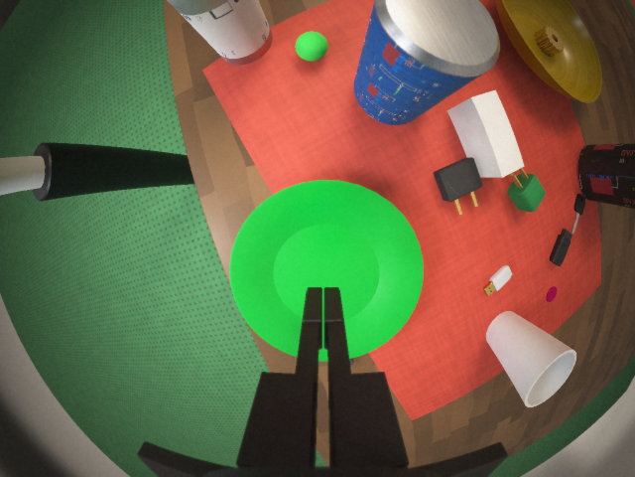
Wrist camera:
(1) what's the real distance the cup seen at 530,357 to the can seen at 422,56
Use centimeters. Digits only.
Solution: 25.1
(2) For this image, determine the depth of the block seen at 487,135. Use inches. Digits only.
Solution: 6.0
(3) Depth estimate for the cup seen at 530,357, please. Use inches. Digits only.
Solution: 6.1
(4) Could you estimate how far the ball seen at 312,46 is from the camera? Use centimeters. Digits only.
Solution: 16.1
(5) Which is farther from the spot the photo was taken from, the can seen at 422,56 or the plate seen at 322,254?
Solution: plate
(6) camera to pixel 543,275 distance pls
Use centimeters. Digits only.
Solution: 22.0
